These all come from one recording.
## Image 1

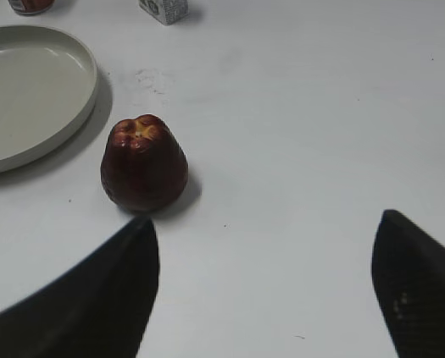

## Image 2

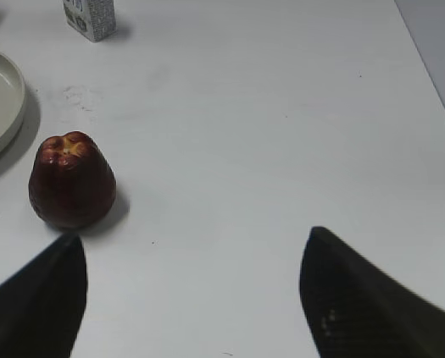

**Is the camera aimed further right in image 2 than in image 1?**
yes

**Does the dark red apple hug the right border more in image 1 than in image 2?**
yes

